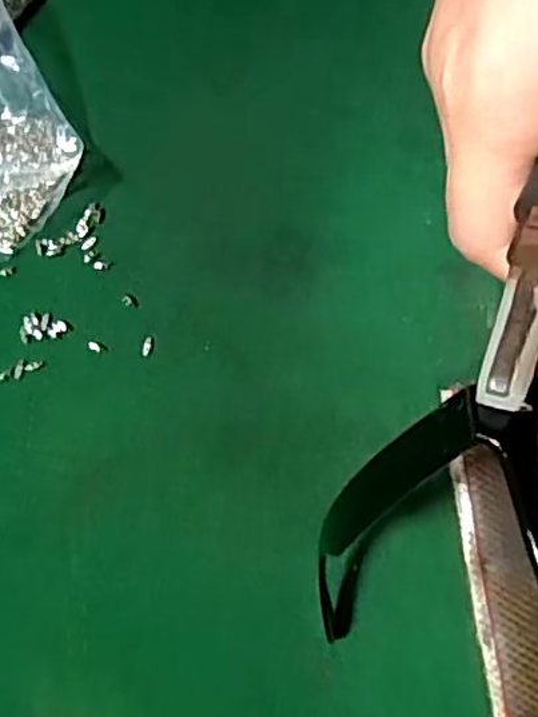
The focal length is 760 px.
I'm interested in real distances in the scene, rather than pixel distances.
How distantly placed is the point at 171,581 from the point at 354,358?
4.01 inches

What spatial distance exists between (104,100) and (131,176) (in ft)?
0.110

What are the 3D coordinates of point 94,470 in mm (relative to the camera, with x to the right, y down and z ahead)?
(-63, 39, 266)

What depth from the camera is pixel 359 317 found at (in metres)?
0.283

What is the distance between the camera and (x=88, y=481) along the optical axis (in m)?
0.265

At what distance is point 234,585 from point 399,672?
0.062 meters

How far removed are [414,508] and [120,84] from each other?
195 millimetres

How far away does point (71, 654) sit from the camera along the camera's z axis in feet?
0.840

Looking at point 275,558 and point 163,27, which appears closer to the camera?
point 275,558

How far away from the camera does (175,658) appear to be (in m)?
0.258

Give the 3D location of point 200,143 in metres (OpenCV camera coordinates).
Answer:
(-0.028, -0.085, 0.290)

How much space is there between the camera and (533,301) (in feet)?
0.461

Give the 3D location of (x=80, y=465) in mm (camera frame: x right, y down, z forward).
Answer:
(-68, 37, 266)

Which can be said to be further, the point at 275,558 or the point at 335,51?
the point at 335,51

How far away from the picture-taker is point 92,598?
0.259 metres

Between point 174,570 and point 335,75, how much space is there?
19.7 centimetres

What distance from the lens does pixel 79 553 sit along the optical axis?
26.1cm

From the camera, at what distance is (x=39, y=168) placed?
277 millimetres

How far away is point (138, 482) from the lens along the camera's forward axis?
0.267 m
